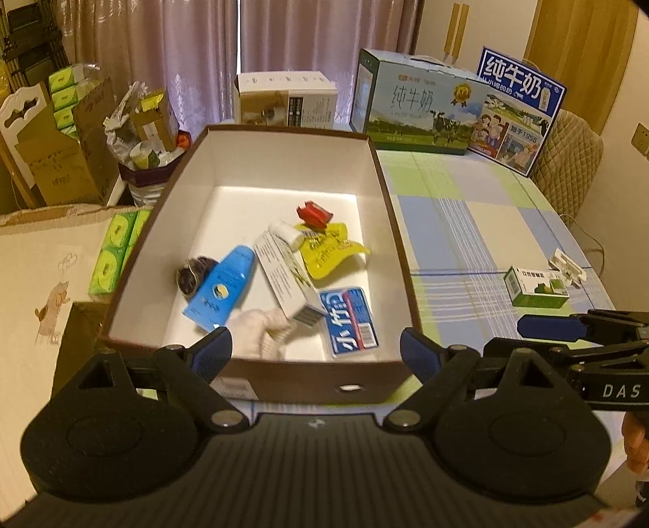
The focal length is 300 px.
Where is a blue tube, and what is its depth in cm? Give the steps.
Pixel: (217, 295)
Edge pixels: (208, 275), (239, 297)
Size in pixels = √((239 - 208)² + (297 - 275)²) = 38 px
True size ≈ 4.1 cm
Depth = focal length × true size / size in pixels = 300 × 4.1 / 38 = 32.4 cm
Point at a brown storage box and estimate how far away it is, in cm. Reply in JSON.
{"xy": [239, 178], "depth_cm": 44.9}
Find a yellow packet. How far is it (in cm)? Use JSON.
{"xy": [323, 250], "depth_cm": 36.6}
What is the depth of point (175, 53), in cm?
107.0
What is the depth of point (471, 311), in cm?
35.1
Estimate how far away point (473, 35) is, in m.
0.669
